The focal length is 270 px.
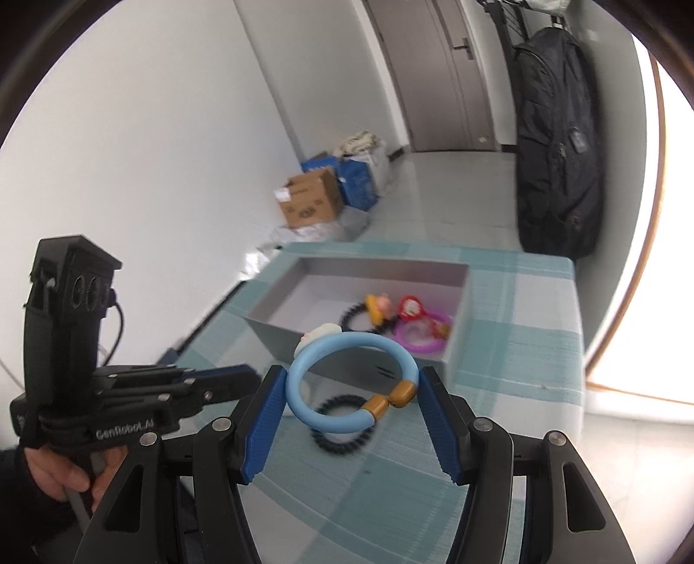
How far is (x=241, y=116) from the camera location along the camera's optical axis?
0.952m

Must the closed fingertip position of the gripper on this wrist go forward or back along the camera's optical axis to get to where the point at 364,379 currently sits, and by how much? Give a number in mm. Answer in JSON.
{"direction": "forward", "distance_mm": 68}

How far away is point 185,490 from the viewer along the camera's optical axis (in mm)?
165

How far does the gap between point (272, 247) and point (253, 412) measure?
125.0cm

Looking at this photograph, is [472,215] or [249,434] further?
[472,215]

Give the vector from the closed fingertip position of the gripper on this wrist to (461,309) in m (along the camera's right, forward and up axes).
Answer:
(0.070, 0.039, 0.031)

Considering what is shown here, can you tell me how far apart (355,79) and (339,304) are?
2118mm

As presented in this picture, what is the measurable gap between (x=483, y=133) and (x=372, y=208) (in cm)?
140.3

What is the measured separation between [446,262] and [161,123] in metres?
1.163

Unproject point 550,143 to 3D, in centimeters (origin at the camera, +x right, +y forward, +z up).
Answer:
(28.9, 26.2, 23.2)

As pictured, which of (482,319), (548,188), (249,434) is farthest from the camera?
(548,188)

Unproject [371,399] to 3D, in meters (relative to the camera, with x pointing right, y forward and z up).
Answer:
(0.007, 0.104, -0.040)

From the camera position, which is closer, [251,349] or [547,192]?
[251,349]

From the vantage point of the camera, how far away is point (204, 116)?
0.810 meters

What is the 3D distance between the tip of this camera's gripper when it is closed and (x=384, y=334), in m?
0.120

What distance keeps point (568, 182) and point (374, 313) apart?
0.365m

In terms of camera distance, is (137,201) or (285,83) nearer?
(137,201)

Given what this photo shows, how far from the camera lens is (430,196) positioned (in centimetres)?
143.0

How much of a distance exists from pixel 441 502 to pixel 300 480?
0.102 metres

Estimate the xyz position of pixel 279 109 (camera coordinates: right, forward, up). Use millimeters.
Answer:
(-401, 1131, 1032)

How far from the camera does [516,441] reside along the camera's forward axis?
0.217 ft

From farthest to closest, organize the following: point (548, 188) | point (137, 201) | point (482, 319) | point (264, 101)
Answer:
point (264, 101) → point (137, 201) → point (548, 188) → point (482, 319)

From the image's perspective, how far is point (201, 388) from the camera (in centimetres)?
12.7

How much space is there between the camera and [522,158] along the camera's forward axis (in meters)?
0.331

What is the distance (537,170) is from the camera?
31.6cm

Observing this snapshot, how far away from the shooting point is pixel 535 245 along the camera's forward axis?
0.411 metres

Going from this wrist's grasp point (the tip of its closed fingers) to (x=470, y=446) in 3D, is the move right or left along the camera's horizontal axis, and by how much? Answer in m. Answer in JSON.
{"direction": "right", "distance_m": 0.034}
